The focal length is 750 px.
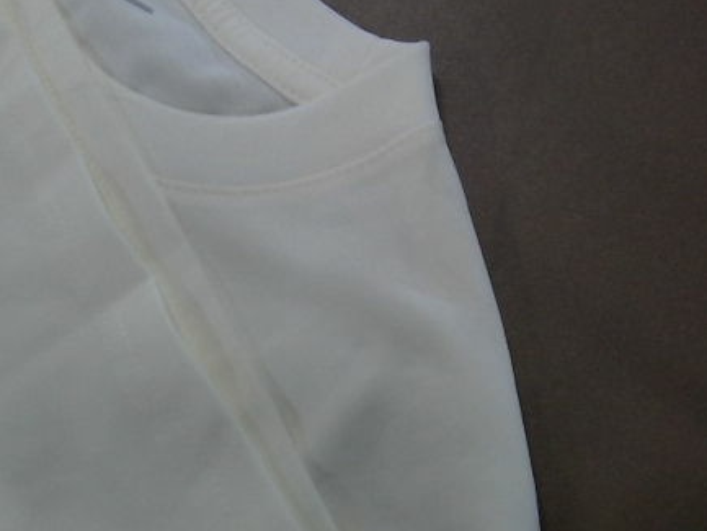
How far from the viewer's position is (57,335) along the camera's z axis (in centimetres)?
20.1

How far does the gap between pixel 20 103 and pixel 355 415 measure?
5.41 inches

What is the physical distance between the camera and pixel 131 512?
0.183 m

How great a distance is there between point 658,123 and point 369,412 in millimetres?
98

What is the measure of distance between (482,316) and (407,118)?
0.056 metres

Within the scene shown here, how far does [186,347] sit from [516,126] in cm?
10.1

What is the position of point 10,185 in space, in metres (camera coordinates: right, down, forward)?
(-0.099, -0.023, 0.217)

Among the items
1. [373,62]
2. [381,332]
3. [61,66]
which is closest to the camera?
[381,332]

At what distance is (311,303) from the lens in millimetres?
189

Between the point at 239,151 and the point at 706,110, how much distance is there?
4.62 inches

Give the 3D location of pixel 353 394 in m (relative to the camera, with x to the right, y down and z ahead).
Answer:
(0.000, 0.031, 0.180)

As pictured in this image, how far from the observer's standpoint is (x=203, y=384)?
0.189 metres

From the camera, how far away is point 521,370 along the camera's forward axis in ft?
0.573

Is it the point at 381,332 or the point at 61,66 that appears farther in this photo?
the point at 61,66

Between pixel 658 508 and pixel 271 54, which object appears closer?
pixel 658 508

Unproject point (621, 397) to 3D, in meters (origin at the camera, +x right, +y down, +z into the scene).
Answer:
(0.060, 0.030, 0.169)

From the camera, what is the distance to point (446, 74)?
0.200 m

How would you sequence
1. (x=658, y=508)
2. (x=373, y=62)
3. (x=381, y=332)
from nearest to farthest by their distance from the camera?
(x=658, y=508), (x=381, y=332), (x=373, y=62)

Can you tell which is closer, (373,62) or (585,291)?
(585,291)

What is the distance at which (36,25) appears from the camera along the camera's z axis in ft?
0.758

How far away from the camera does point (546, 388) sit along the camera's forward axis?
0.566 feet

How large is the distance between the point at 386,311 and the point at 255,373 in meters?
0.036

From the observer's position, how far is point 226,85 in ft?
0.695
